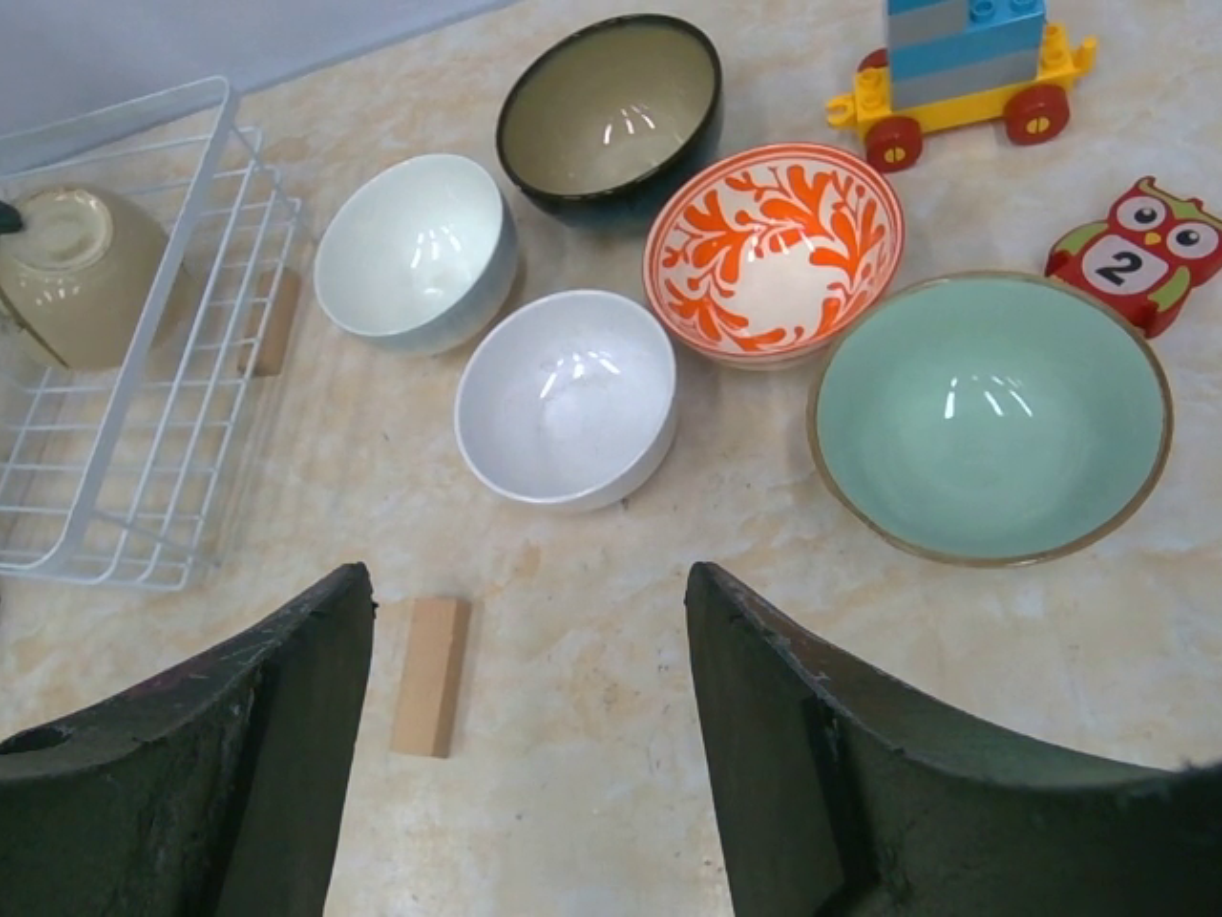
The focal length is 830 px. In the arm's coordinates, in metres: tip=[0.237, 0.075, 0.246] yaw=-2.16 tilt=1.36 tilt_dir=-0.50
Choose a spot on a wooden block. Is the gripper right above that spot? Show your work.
Wooden block: at (428, 692)
Going straight down, the gripper lands at: (753, 751)
Offset right in the image ≈ -0.148 m
Offset up in the image ≈ 0.032 m
Image right, in the arm's axes = (cos(yaw), sin(yaw)) = (cos(-2.16), sin(-2.16)) = (-0.556, -0.831)
Image up, in the arm's axes = (-sin(yaw), cos(yaw)) = (0.831, -0.556)
Move = offset right · image right + offset up · image up = -0.148 · (-0.556, -0.831) + 0.032 · (0.831, -0.556) = (0.109, 0.105) m
Goal = tip + move = (0.237, 0.075) + (0.109, 0.105) = (0.346, 0.180) m
Distance to move = √(0.109² + 0.105²) = 0.151 m
Lined up (within 0.02 m)? 0.151 ≥ 0.02, so no
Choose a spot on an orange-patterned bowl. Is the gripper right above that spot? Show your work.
Orange-patterned bowl: at (778, 237)
Going straight down, the gripper lands at: (753, 751)
Offset right in the image ≈ 0.042 m
Offset up in the image ≈ 0.239 m
Image right, in the arm's axes = (cos(yaw), sin(yaw)) = (cos(-2.16), sin(-2.16)) = (-0.556, -0.831)
Image up, in the arm's axes = (-sin(yaw), cos(yaw)) = (0.831, -0.556)
Move = offset right · image right + offset up · image up = 0.042 · (-0.556, -0.831) + 0.239 · (0.831, -0.556) = (0.175, -0.168) m
Goal = tip + move = (0.237, 0.075) + (0.175, -0.168) = (0.412, -0.093) m
Distance to move = √(0.175² + (-0.168)²) = 0.243 m
Lined up (within 0.02 m)? 0.243 ≥ 0.02, so no
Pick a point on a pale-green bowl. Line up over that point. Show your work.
Pale-green bowl: at (991, 405)
Going straight down, the gripper lands at: (753, 751)
Offset right in the image ≈ 0.115 m
Offset up in the image ≈ 0.126 m
Image right, in the arm's axes = (cos(yaw), sin(yaw)) = (cos(-2.16), sin(-2.16)) = (-0.556, -0.831)
Image up, in the arm's axes = (-sin(yaw), cos(yaw)) = (0.831, -0.556)
Move = offset right · image right + offset up · image up = 0.115 · (-0.556, -0.831) + 0.126 · (0.831, -0.556) = (0.041, -0.166) m
Goal = tip + move = (0.237, 0.075) + (0.041, -0.166) = (0.278, -0.091) m
Distance to move = √(0.041² + (-0.166)²) = 0.171 m
Lined up before the move (within 0.02 m)? 0.171 ≥ 0.02, so no
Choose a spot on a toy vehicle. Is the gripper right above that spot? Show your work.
Toy vehicle: at (1024, 104)
Going straight down, the gripper lands at: (753, 751)
Offset right in the image ≈ 0.163 m
Offset up in the image ≈ 0.280 m
Image right, in the arm's axes = (cos(yaw), sin(yaw)) = (cos(-2.16), sin(-2.16)) = (-0.556, -0.831)
Image up, in the arm's axes = (-sin(yaw), cos(yaw)) = (0.831, -0.556)
Move = offset right · image right + offset up · image up = 0.163 · (-0.556, -0.831) + 0.280 · (0.831, -0.556) = (0.142, -0.291) m
Goal = tip + move = (0.237, 0.075) + (0.142, -0.291) = (0.379, -0.216) m
Distance to move = √(0.142² + (-0.291)²) = 0.324 m
Lined up (within 0.02 m)? 0.324 ≥ 0.02, so no
